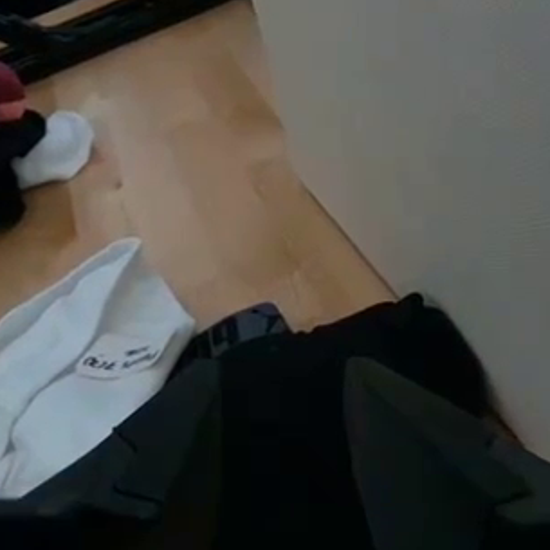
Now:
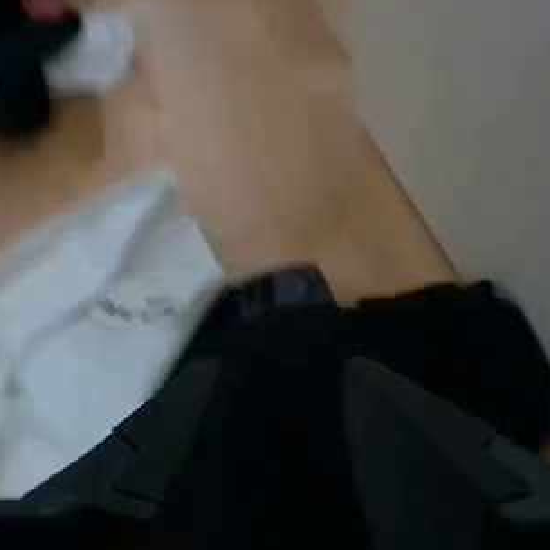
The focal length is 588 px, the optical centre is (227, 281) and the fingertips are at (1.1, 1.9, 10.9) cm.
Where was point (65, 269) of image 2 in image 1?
[50, 335]
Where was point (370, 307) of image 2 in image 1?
[322, 329]
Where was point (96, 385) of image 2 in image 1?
[87, 431]
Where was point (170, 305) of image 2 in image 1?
[148, 353]
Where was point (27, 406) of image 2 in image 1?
[27, 460]
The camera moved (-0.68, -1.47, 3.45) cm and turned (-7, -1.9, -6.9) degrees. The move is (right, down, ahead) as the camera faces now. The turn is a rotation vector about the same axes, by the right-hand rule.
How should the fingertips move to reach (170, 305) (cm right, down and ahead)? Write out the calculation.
In image 1: (148, 353)
Lens distortion: small
With the camera's turn undone = (148, 353) rotated by (7, 1.9, 6.9) degrees = (165, 272)
Disparity in y = 272 - 305 = -33 px
Pixels from centre = 272 - 281 = -9 px
Depth = (focal length * move down - pixels from centre * move ahead) / disparity = (588 * (-1.47) - (-9) * 3.45) / (-33) = (-864.36 - (-31.05)) / (-33) = -833.31 / (-33) = 25.3 cm
Right of the camera = (x - centre x) * depth / focal length = (170 - 227) * 25.3 / 588 = -2.5 cm
Down from the camera = (y - centre y) * depth / focal length = (305 - 281) * 25.3 / 588 = 1.0 cm
From the fingertips = (right, down, depth) - fingertips = (-2.5, 1.0, 25.3) - (1.1, 1.9, 10.9) = (-3.6, -0.9, 14.4) cm
Would closing now pinch that exact spot? no
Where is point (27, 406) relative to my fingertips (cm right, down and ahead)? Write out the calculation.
In image 1: (27, 460)
Lens distortion: small
With the camera's turn undone = (27, 460) rotated by (7, 1.9, 6.9) degrees = (38, 360)
Disparity in y = 360 - 406 = -46 px
Pixels from centre = 360 - 281 = 79 px
Depth = (focal length * move down - pixels from centre * move ahead) / disparity = (588 * (-1.47) - 79 * 3.45) / (-46) = (-864.36 - 272.55) / (-46) = -1136.91 / (-46) = 24.7 cm
Right of the camera = (x - centre x) * depth / focal length = (27 - 227) * 24.7 / 588 = -8.4 cm
Down from the camera = (y - centre y) * depth / focal length = (406 - 281) * 24.7 / 588 = 5.3 cm
From the fingertips = (right, down, depth) - fingertips = (-8.4, 5.3, 24.7) - (1.1, 1.9, 10.9) = (-9.5, 3.4, 13.8) cm
Would closing now pinch that exact spot? no
